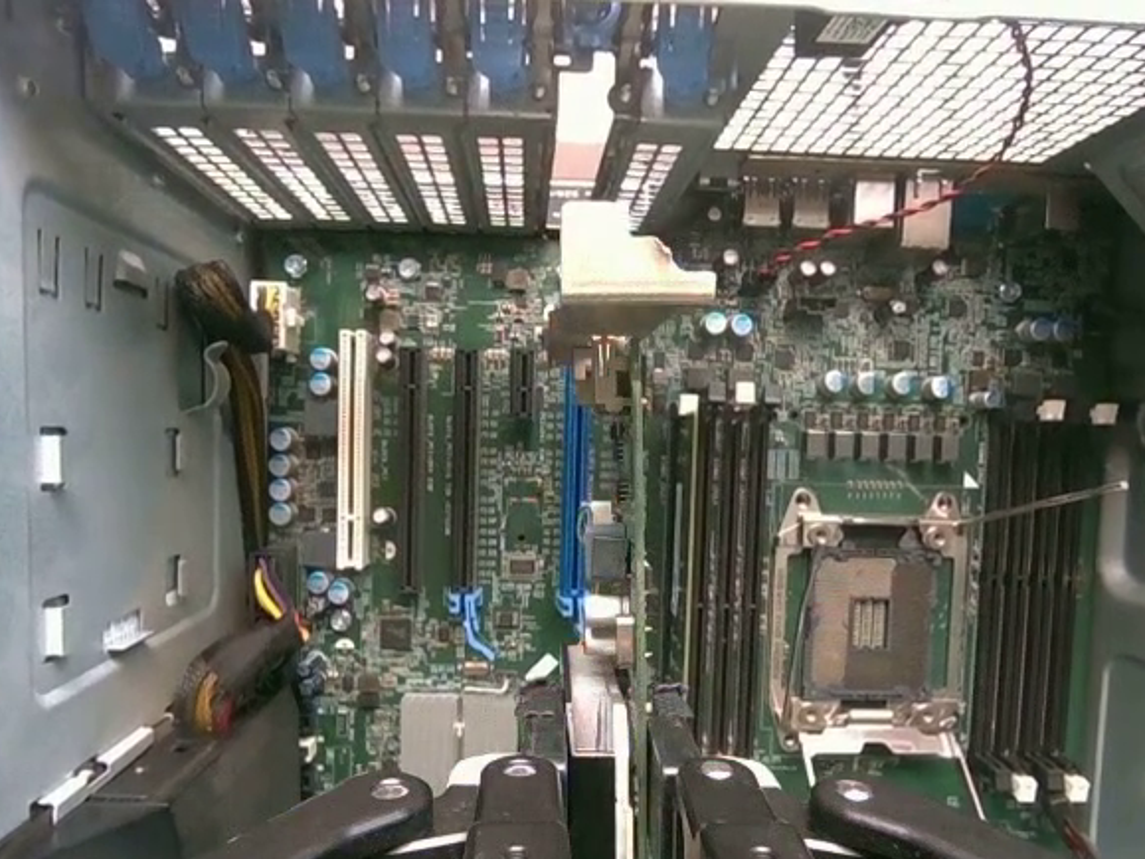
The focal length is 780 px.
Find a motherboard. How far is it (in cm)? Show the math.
Pixel: (869, 394)
Edge pixels: (269, 539), (1094, 519)
Size in pixels = sqrt((1094 - 269)**2 + (539 - 519)**2) = 825 px
Real size ~ 32.0 cm
Depth = focal length * real size / size in pixels = 780 * 32.0 / 825 = 30.3 cm
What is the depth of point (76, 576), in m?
0.182
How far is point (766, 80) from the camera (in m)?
0.204
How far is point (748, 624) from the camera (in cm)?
29.8
